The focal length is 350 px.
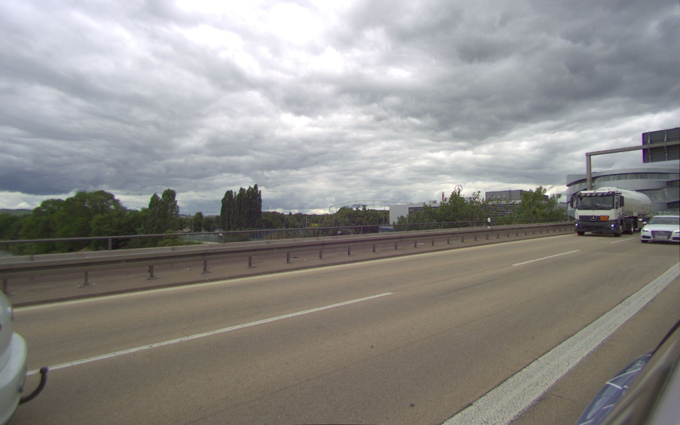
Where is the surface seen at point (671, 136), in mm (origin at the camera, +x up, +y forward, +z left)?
(6289, 31837, -30435)

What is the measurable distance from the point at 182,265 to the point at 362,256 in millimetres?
5785

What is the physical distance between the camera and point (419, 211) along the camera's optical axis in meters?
38.6

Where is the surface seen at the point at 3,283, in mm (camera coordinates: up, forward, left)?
(-1591, 7725, 7306)

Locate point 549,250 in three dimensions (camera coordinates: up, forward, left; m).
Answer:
(-1.64, 14.32, -8.71)

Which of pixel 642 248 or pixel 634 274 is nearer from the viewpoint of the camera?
pixel 634 274

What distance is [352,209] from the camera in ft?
197

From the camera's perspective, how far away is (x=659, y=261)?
35.1 ft

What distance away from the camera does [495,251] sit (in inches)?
546

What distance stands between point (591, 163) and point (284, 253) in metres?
37.3

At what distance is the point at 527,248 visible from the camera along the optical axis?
1486 centimetres

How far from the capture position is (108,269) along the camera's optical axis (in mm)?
8904

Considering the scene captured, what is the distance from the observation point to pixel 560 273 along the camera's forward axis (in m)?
8.91

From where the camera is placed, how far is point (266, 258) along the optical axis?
11852 mm

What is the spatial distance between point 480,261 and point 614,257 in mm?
4759

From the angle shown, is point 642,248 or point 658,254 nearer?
point 658,254

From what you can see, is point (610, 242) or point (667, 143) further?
point (667, 143)

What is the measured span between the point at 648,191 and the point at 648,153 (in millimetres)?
4400

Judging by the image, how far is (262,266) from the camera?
10253 millimetres

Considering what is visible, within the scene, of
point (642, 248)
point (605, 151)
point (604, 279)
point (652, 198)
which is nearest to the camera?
point (604, 279)

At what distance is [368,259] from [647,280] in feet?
23.5

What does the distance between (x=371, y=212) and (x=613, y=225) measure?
1417 inches

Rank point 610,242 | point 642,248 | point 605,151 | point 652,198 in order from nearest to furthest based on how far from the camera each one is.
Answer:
1. point 642,248
2. point 610,242
3. point 652,198
4. point 605,151
